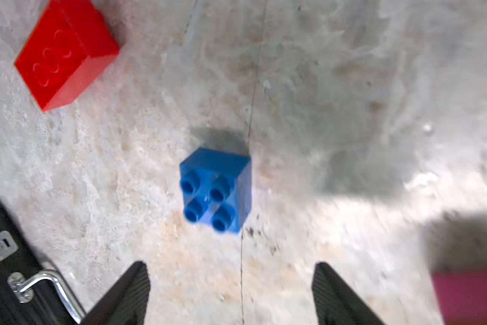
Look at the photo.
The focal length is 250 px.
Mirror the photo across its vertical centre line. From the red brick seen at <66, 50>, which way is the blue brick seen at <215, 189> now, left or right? left
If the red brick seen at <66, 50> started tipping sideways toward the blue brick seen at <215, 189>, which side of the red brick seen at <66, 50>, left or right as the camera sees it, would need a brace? right
